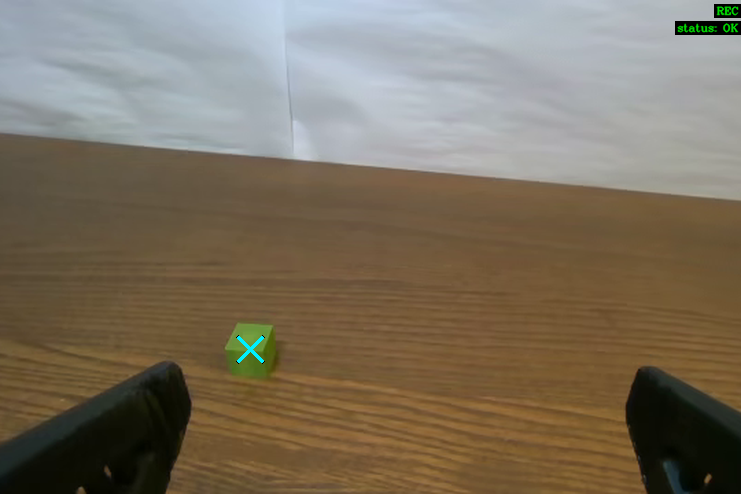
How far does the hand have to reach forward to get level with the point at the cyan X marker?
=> Estimated 0.163m.
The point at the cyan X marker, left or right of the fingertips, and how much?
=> 0.109m left or so.
